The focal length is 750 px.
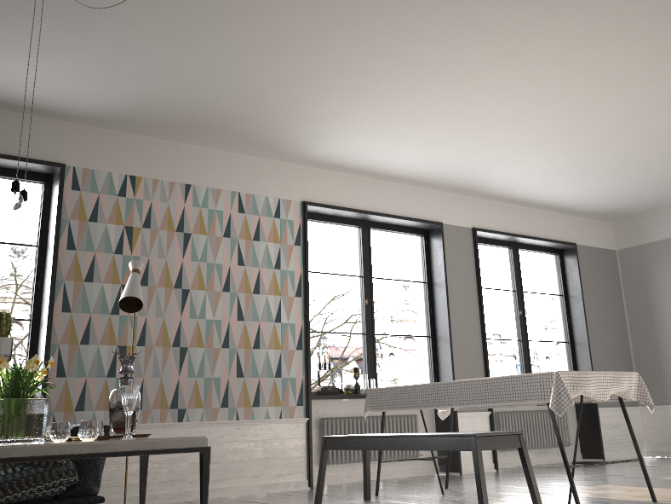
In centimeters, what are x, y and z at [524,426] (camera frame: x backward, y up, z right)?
(-877, -198, 216)

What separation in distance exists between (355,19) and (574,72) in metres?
1.89

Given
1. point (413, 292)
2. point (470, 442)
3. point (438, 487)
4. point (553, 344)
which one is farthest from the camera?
point (553, 344)

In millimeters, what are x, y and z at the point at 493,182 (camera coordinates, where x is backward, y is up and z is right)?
(-8260, 762, 1747)

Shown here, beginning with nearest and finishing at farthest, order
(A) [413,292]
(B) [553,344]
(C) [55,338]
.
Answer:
1. (C) [55,338]
2. (A) [413,292]
3. (B) [553,344]

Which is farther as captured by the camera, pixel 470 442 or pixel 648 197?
pixel 648 197

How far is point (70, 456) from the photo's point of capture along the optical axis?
2952 millimetres

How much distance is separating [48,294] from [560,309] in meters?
6.44

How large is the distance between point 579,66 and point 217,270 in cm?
349

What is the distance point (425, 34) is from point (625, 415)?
2813 millimetres

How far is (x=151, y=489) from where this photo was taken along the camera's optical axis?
608 centimetres

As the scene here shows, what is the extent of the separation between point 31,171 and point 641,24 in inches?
188

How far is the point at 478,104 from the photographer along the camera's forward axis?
6.12m

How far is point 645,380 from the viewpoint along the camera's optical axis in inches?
382

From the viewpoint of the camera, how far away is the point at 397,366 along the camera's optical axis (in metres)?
46.9

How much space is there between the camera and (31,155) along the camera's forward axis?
237 inches

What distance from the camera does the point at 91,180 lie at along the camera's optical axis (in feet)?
20.5

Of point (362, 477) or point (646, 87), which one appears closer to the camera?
point (646, 87)

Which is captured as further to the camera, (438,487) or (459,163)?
(459,163)

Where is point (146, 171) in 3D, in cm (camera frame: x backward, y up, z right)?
(-654, 70, -164)

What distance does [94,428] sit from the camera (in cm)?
337

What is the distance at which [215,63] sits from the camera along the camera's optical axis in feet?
17.3

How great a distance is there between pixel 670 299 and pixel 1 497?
812 centimetres
